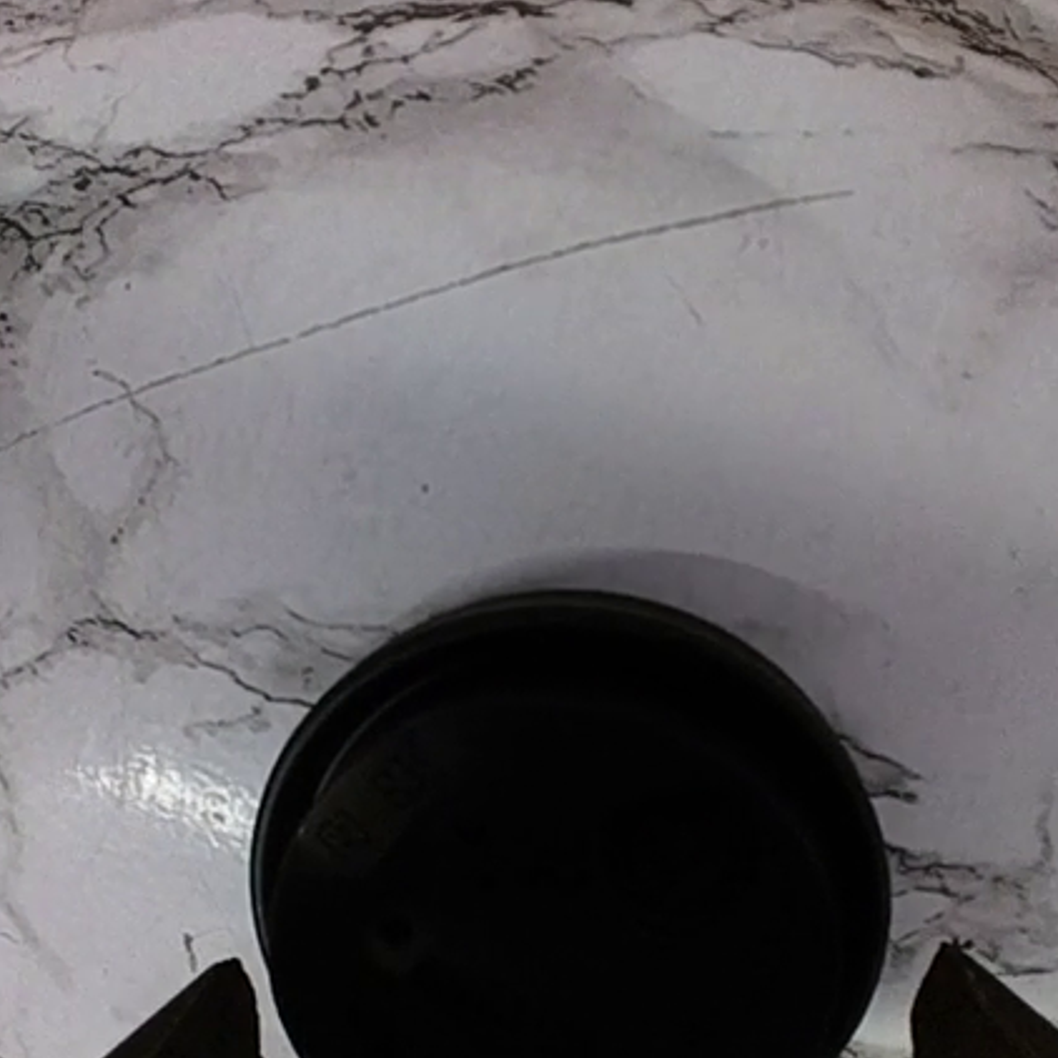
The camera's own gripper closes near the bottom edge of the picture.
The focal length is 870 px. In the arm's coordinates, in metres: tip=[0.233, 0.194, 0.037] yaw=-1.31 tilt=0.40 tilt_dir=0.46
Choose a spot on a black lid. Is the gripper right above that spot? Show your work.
Black lid: pixel (575, 876)
Where the gripper would land: (590, 1001)
Offset right in the image ≈ -0.002 m
Offset up in the image ≈ 0.017 m
Image right, in the arm's axes = (cos(yaw), sin(yaw)) = (cos(-1.31), sin(-1.31)) = (0.258, -0.966)
Image up, in the arm's axes = (-sin(yaw), cos(yaw)) = (0.966, 0.258)
Move = offset right * image right + offset up * image up = -0.002 * (0.258, -0.966) + 0.017 * (0.966, 0.258) = (0.016, 0.006) m
Goal = tip + move = (0.233, 0.194) + (0.016, 0.006) = (0.249, 0.200) m
Length of the move = sqrt(0.016^2 + 0.006^2) = 0.017 m
Lined up (within 0.02 m)? 0.017 < 0.02, so yes
